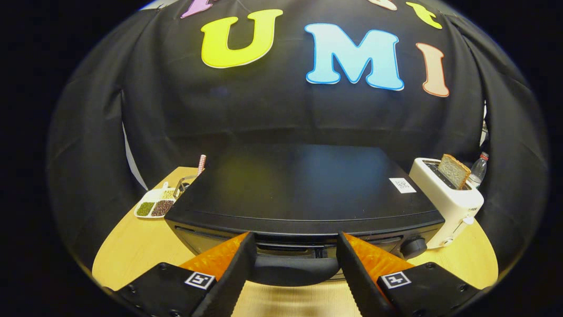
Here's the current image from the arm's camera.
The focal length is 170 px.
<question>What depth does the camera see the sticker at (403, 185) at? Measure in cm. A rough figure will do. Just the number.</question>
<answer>18</answer>
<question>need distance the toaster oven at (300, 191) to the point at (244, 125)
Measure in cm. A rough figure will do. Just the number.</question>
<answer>41</answer>
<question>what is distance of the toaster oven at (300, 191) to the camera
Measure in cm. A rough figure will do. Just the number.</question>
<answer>18</answer>
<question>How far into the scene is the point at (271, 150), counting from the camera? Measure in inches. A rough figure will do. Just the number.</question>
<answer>11</answer>
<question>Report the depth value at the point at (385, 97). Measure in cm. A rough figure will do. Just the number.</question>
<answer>44</answer>
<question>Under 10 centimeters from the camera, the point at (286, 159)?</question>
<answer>No.</answer>
